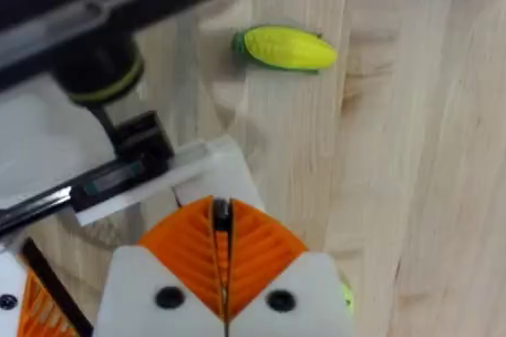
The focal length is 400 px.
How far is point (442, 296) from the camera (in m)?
0.470
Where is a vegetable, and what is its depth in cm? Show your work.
Position in the image: (286, 49)
Opposite edges: (233, 42), (335, 54)
Size in pixels = √((335 - 233)² + (54 - 42)²) = 103 px
Real size ≈ 8.8 cm
Distance = focal length × real size / size in pixels = 400 × 8.8 / 103 = 34.2 cm
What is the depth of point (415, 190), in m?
0.419
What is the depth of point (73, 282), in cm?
41.5
